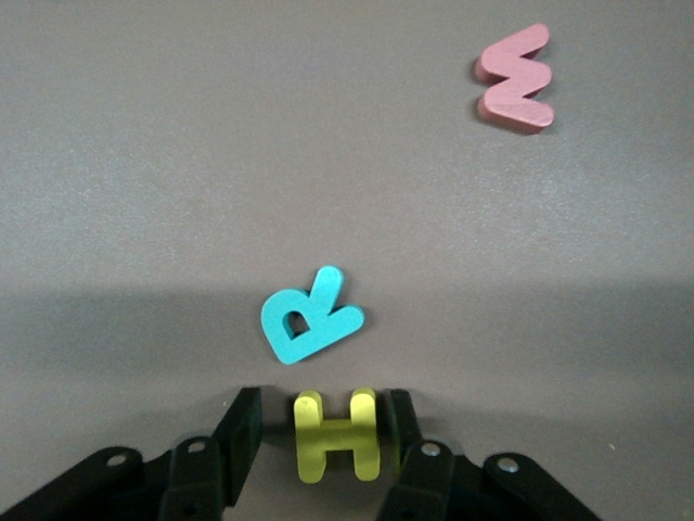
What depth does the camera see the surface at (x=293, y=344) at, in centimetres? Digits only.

14.9

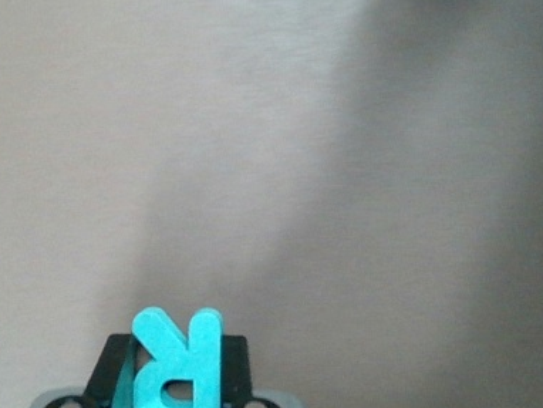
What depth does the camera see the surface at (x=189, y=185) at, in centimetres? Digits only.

16.6

